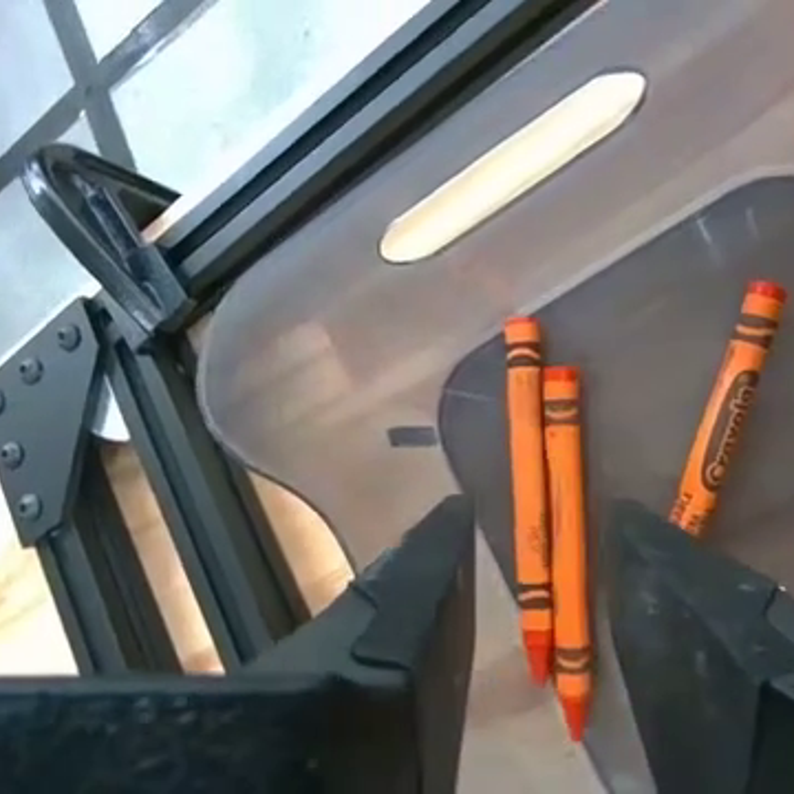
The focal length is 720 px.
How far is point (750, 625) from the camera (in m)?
0.07
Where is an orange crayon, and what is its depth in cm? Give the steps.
Pixel: (561, 376)
Edge pixels: (561, 366), (576, 739)
Size in pixels = √((576 - 561)² + (739 - 366)²) = 373 px
Physical size ≈ 9.3 cm
Depth = focal length · physical size / size in pixels = 720 · 9.3 / 373 = 18.0 cm
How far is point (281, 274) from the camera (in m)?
0.22
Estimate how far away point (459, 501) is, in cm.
10.3
